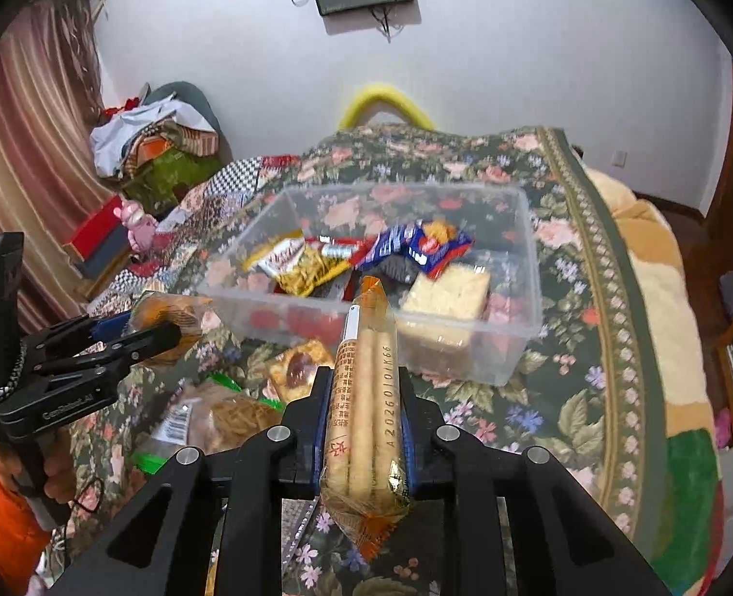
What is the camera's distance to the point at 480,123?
1153 millimetres

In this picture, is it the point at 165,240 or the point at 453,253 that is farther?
the point at 165,240

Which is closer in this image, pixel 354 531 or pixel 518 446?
pixel 354 531

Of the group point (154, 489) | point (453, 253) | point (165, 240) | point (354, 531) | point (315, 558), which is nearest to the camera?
point (154, 489)

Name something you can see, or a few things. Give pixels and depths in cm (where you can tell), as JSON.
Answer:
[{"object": "long wafer-roll pack", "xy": [368, 400], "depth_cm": 8.5}, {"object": "orange sleeve", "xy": [5, 531]}]

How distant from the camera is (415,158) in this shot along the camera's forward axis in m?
0.48

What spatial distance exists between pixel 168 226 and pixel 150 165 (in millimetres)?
585

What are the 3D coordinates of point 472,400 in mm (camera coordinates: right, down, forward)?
(73, 70, 188)

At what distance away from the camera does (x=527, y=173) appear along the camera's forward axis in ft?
1.29

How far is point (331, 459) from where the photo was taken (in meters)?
0.07

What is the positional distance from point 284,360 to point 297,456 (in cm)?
14.4

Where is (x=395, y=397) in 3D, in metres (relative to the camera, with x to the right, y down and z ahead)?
(0.009, 0.031, 0.089)

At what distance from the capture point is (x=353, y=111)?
3.989 ft

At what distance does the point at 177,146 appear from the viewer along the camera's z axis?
114.7cm

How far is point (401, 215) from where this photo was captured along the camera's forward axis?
29.6 centimetres

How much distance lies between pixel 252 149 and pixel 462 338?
1.69m

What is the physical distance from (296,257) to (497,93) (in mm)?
1336

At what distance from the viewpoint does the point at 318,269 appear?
24.8cm
